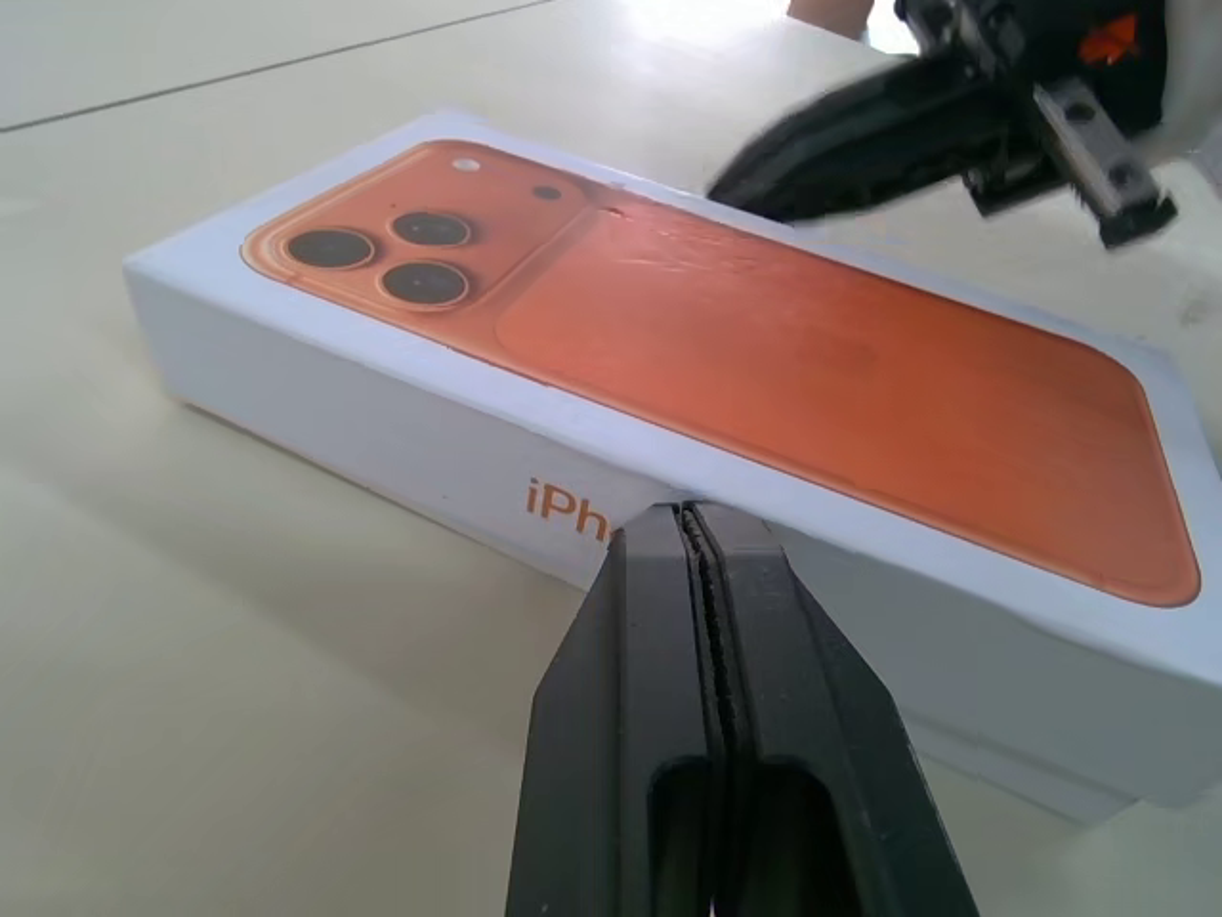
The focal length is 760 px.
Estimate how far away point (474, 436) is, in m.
0.116
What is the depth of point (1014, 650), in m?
0.101
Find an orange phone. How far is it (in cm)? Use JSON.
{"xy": [1041, 428], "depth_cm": 13.0}
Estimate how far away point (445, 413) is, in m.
0.115
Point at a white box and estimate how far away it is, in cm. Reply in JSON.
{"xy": [1058, 688], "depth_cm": 10.3}
